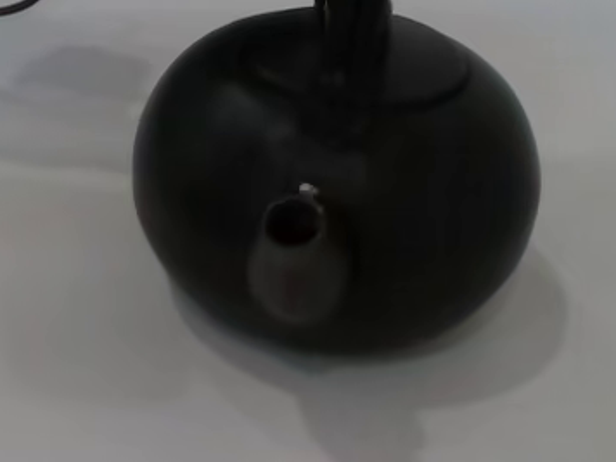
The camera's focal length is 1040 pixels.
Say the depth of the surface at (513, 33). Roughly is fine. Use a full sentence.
The distance between the lens and the surface at (513, 33) is 558 mm.
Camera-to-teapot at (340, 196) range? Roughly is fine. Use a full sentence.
The camera sees the teapot at (340, 196) at a depth of 278 mm.
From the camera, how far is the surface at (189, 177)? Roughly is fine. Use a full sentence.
The surface at (189, 177) has a depth from the camera of 296 mm.
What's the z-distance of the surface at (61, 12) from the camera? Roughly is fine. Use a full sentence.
Looking through the camera, the surface at (61, 12) is about 531 mm away.
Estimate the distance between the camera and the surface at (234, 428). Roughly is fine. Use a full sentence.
The z-distance from the camera to the surface at (234, 428) is 306 mm.
